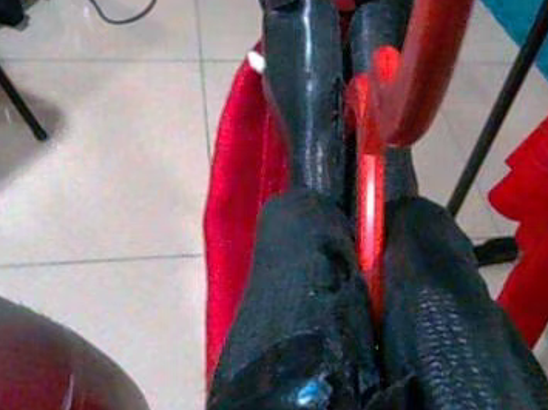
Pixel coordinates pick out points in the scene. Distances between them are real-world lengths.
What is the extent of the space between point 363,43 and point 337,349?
83mm

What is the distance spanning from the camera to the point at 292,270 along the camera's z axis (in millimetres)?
68

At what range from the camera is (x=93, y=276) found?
3.260ft

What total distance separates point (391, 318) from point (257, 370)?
0.017 meters

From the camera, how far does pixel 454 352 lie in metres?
0.060

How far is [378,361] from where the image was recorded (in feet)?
0.213

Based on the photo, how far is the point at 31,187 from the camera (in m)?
1.080

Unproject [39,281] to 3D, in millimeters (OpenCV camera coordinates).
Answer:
(-359, 116, 983)

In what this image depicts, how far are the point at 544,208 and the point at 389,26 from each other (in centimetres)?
52.3

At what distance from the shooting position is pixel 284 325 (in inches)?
2.46

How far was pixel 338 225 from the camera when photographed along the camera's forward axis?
0.076 m

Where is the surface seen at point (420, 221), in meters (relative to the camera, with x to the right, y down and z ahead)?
(0.019, 0.002, 0.078)

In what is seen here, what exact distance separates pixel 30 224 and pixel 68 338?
2.261ft

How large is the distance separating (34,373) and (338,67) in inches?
12.13

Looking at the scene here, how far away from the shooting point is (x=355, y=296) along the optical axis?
0.067 metres

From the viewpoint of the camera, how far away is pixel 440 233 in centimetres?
7.6

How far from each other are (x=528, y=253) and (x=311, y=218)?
0.649 metres

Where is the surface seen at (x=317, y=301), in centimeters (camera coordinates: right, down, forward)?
(0.5, 1.0, 6.4)
